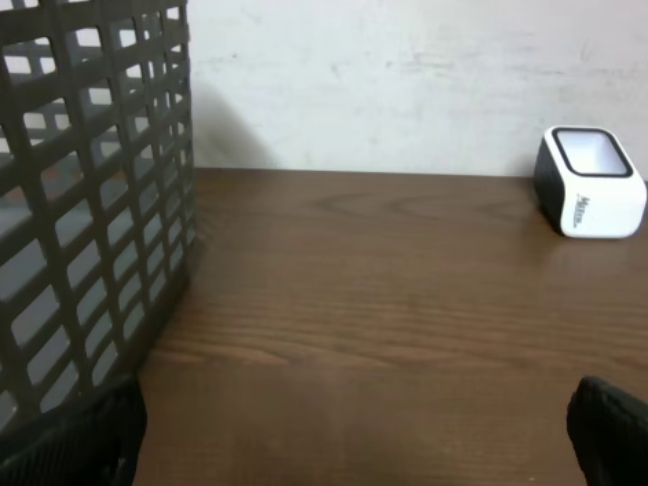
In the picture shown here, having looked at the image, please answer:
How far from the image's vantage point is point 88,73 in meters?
0.207

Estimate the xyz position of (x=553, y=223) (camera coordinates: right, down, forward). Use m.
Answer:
(0.256, -0.022, 0.481)

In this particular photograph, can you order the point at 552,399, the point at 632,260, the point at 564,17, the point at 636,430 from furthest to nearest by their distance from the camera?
the point at 564,17 → the point at 632,260 → the point at 552,399 → the point at 636,430

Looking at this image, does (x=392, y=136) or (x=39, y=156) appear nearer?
(x=39, y=156)

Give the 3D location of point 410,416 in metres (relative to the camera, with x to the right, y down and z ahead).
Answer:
(0.057, 0.113, 0.287)

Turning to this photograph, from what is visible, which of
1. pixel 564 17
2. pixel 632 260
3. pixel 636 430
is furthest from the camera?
pixel 564 17

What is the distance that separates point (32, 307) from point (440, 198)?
45.2 centimetres

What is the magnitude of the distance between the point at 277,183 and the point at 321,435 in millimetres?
375

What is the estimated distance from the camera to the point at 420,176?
603 mm

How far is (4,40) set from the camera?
157mm

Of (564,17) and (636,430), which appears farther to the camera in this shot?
(564,17)

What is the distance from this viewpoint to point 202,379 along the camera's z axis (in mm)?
319

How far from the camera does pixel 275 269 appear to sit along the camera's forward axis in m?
0.429

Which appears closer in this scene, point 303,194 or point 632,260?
point 632,260

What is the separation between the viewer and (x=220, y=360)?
0.333m

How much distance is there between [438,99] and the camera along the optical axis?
0.554m

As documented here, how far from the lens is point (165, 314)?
0.361m

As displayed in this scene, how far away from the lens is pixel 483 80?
0.537 meters

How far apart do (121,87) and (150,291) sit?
0.452 feet

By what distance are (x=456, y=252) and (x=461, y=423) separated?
20.3 centimetres

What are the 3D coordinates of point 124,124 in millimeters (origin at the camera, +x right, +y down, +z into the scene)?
(-106, -63, 245)

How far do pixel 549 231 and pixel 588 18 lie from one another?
0.253 metres

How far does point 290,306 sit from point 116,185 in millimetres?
182
